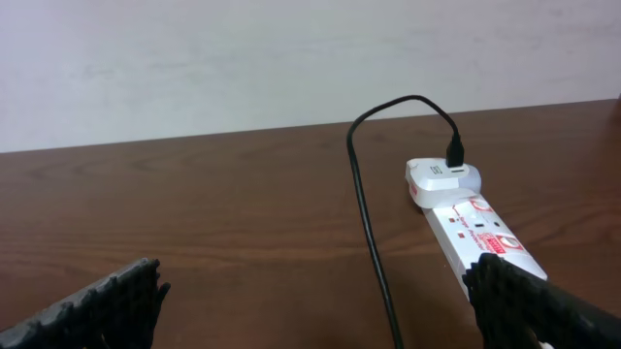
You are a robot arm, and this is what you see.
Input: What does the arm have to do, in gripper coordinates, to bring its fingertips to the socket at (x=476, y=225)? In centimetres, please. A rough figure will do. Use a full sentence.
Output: The gripper should go 16 centimetres right, 10 centimetres down and 18 centimetres forward.
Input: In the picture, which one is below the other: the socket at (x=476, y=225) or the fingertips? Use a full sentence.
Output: The fingertips appear below the socket at (x=476, y=225) in the picture.
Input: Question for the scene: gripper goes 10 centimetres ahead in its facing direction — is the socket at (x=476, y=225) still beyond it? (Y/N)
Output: Y
